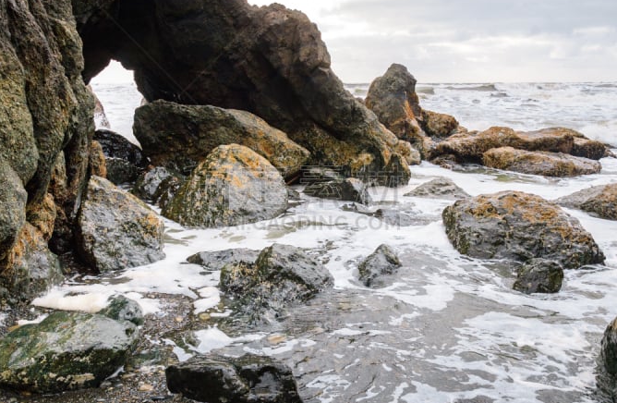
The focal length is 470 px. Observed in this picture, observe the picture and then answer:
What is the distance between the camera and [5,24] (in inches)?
123

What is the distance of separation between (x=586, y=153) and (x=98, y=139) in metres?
13.3

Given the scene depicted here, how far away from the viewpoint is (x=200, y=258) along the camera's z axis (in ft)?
16.5

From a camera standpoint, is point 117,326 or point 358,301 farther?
point 358,301

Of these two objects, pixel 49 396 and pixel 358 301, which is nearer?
pixel 49 396

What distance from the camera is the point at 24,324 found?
329 cm

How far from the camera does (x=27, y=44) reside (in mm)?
3383

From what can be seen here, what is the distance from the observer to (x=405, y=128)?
15.6 meters

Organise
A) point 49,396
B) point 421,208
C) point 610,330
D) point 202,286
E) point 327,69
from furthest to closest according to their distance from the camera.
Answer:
point 327,69 → point 421,208 → point 202,286 → point 610,330 → point 49,396

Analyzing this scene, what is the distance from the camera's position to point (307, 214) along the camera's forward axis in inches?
289

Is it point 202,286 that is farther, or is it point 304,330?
point 202,286

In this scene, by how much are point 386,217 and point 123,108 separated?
65.7 ft

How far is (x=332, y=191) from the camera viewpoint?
855 cm

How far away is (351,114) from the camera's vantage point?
32.6ft

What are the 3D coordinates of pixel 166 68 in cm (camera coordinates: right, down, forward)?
(-308, -288, 1010)

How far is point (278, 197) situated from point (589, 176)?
28.6 ft

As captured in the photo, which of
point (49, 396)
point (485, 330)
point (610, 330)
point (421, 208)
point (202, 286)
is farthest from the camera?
point (421, 208)

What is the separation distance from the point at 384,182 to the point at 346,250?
474 cm

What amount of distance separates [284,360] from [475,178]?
9.34m

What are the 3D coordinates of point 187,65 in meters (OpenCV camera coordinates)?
(-2.57, -2.88, 9.85)

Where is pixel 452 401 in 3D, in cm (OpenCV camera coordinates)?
(86, 120, 285)

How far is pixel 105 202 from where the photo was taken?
5.05 metres

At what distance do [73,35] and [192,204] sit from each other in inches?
111
